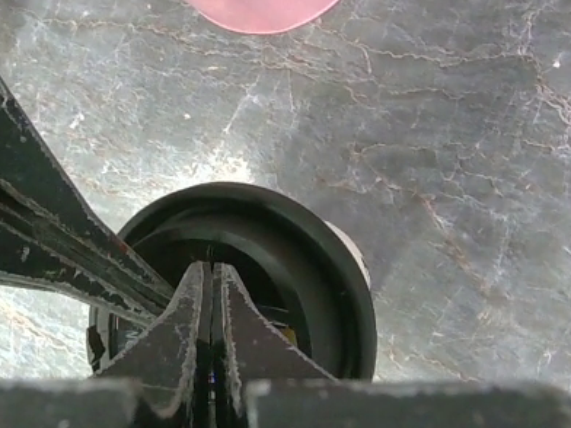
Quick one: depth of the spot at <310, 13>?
Approx. 263 mm
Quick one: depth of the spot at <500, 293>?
Approx. 252 mm
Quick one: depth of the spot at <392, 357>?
Approx. 265 mm
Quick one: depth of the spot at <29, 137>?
Approx. 106 mm
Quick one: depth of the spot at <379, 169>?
Approx. 263 mm
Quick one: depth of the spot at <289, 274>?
Approx. 149 mm
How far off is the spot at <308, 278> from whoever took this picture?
Approx. 153 mm
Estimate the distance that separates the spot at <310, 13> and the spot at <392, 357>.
Approx. 161 mm
